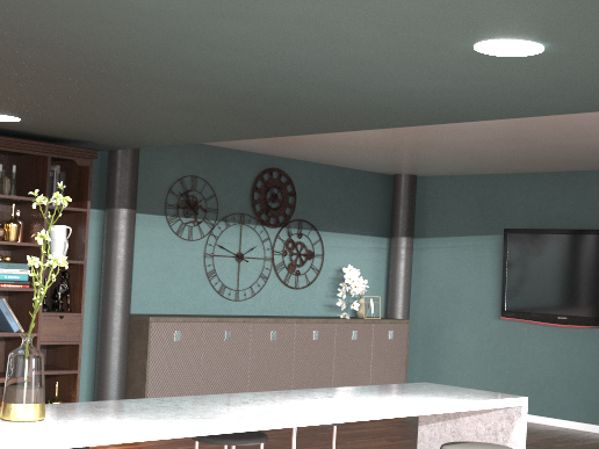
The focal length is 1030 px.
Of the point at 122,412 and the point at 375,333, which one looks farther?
the point at 375,333

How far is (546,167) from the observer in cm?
870

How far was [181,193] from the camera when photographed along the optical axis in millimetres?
8420

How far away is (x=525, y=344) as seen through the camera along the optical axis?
9.05 m

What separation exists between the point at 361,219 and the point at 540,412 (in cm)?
248

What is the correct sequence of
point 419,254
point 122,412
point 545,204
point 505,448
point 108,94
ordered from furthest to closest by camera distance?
1. point 419,254
2. point 545,204
3. point 108,94
4. point 505,448
5. point 122,412

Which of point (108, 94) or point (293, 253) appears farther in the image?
point (293, 253)

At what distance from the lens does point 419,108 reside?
16.3 feet

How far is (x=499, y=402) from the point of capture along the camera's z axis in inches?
175

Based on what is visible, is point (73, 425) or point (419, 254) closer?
point (73, 425)

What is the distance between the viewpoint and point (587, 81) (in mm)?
4074

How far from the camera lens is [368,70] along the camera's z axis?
415cm

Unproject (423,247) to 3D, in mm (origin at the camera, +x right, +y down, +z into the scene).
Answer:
(1209, 227, 10003)

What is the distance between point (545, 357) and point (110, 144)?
13.7ft

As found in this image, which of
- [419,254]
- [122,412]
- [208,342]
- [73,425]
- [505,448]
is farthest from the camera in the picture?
[419,254]

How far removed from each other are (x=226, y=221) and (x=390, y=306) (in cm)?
209

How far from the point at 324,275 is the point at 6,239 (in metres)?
3.35

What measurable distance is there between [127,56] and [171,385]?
4116 millimetres

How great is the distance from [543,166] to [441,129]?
2.06 meters

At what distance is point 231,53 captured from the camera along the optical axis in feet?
13.2

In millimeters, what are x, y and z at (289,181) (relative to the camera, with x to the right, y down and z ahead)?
(-83, -379, 9187)

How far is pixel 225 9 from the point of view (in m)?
3.35

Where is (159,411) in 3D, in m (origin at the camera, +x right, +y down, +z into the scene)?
(-0.48, 0.65, 3.59)
